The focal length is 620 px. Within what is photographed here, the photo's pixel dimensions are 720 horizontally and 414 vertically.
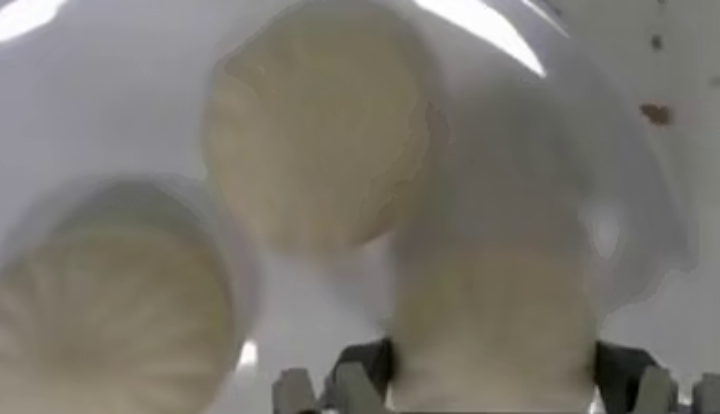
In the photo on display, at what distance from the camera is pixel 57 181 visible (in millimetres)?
251

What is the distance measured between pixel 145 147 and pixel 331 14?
8.7 cm

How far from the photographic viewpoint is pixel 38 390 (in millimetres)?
235

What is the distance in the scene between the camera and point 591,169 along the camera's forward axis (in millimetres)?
246

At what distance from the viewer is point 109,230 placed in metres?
0.251

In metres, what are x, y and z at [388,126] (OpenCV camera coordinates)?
(0.012, -0.031, 0.244)

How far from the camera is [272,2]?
9.53 inches

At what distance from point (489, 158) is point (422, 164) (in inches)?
1.07

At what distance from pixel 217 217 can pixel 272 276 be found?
31 mm

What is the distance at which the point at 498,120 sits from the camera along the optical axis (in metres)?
0.246

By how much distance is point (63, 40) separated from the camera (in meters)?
0.242

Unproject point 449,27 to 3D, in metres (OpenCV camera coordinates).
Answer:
(0.036, -0.071, 0.242)

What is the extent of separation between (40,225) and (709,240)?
0.271 meters

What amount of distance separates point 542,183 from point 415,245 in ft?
0.191

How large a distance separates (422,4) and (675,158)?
127 millimetres

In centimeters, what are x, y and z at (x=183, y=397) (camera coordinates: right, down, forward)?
(-6.2, 6.8, 23.6)

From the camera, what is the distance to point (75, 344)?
230 mm

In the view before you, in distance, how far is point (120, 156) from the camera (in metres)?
0.251
